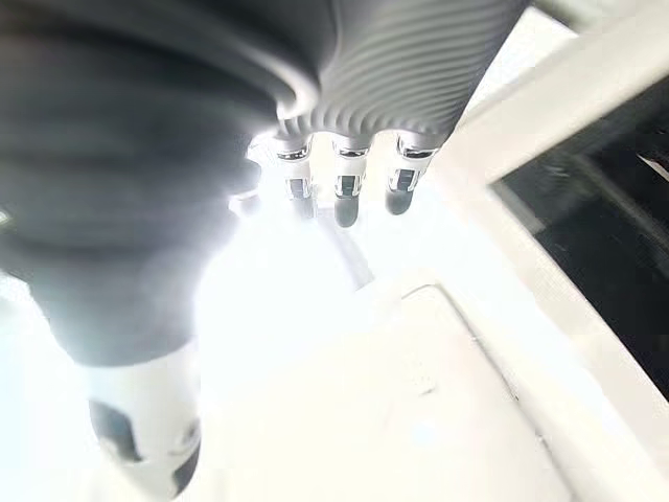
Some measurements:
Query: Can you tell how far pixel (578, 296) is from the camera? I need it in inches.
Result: 13.6 in.
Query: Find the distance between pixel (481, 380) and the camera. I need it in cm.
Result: 84.7 cm.
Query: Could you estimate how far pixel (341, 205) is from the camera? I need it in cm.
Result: 19.6 cm.
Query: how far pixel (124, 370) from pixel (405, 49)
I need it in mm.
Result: 83 mm.
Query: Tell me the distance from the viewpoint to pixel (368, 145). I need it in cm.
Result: 13.8 cm.
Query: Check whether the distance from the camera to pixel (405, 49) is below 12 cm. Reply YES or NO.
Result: YES.
